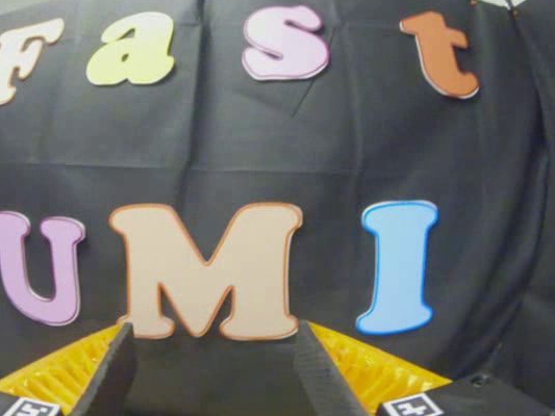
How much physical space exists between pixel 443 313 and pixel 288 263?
0.36 meters

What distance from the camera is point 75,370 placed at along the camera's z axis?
8.7 cm

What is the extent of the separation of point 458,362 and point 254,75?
87.2 centimetres

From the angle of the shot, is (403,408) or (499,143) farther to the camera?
(499,143)

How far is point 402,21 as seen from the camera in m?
0.69

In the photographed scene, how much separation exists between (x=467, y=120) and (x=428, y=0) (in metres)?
0.41

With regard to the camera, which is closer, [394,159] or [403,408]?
[403,408]

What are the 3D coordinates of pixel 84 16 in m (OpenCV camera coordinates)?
(-0.490, -0.588, 0.660)

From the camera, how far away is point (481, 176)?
0.66 m

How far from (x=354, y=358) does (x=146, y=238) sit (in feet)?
1.86

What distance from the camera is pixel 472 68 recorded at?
0.69 m

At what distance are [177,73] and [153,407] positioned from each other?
84.4 cm

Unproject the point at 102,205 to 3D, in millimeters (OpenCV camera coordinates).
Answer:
(-346, -3, 616)

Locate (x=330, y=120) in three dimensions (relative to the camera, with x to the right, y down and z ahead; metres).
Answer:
(0.109, -0.197, 0.652)

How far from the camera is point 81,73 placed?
63.9 centimetres

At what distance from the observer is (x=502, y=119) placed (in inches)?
26.43

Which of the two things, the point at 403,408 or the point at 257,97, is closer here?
the point at 403,408

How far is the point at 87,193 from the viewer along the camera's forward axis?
2.024 feet

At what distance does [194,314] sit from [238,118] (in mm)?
446

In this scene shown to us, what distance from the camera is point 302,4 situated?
68.4cm

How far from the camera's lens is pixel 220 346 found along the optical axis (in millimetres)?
608
